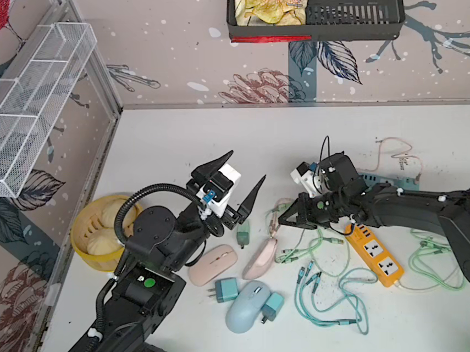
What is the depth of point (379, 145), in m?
1.14
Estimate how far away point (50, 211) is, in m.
0.96
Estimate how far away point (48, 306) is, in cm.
90.2
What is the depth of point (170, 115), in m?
1.23
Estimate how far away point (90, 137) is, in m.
1.18
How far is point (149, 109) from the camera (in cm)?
126.1
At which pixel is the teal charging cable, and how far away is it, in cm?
(348, 309), 84.9 cm
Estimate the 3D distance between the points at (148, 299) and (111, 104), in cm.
83.7
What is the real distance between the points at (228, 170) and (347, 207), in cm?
28.3
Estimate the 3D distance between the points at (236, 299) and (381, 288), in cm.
31.5
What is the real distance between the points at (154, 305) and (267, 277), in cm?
38.2
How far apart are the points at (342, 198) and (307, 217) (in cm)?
9.5
